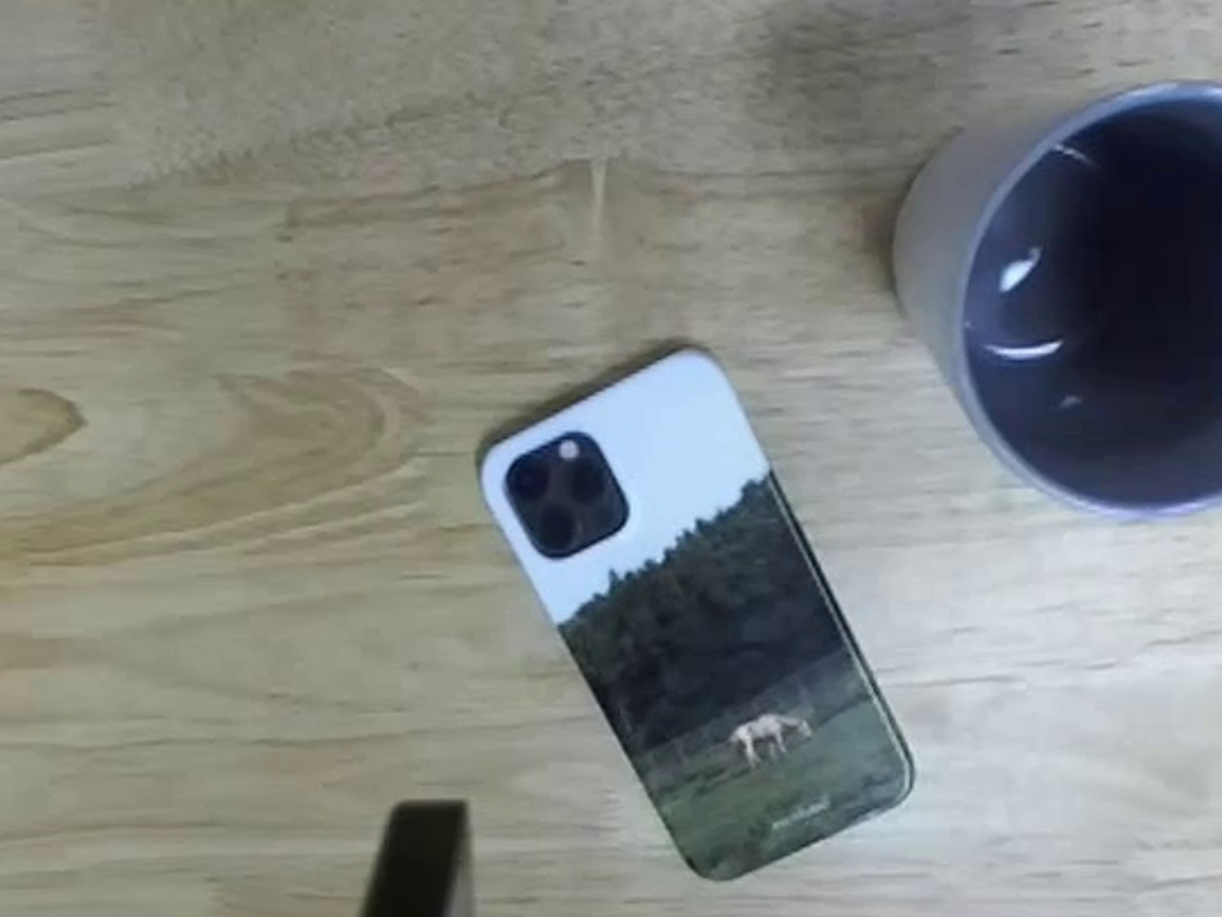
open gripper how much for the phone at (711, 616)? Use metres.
Around 0.075m across.
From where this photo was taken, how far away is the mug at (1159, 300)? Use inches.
About 16.9in.
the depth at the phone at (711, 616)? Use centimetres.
Roughly 47.1cm.
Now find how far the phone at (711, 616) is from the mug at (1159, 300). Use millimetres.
Approximately 145mm.
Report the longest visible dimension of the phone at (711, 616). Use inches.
I'd say 6.0in.
